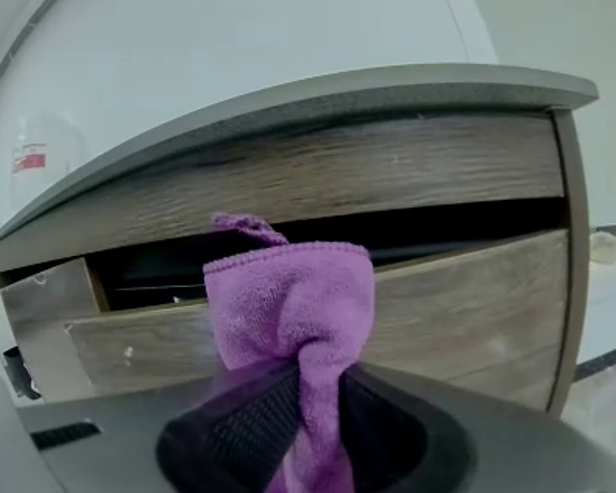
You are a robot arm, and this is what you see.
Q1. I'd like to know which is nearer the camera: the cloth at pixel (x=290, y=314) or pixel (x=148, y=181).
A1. cloth at pixel (x=290, y=314)

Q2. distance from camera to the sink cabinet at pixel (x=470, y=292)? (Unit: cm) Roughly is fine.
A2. 11

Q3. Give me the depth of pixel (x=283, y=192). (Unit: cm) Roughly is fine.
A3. 13

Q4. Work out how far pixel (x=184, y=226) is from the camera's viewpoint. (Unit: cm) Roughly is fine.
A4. 14

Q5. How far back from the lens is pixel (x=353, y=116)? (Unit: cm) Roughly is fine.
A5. 12

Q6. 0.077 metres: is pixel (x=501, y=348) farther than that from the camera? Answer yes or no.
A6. Yes.

